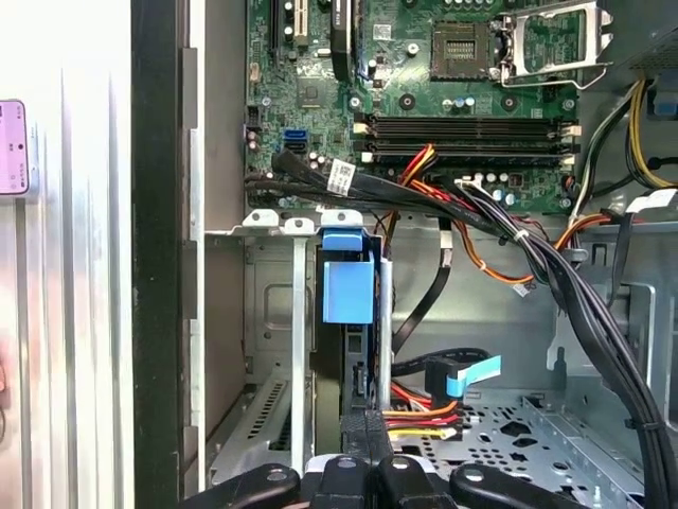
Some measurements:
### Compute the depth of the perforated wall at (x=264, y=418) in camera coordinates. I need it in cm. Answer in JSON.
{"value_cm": 25.6}

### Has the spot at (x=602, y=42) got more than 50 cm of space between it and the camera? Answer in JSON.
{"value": false}

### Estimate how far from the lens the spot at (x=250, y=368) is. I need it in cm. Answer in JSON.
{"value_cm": 33.7}

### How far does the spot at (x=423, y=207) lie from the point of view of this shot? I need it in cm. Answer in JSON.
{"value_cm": 25.1}

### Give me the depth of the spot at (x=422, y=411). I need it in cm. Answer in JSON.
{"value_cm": 18.8}

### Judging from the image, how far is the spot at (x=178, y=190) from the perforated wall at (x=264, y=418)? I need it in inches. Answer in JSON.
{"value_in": 6.1}

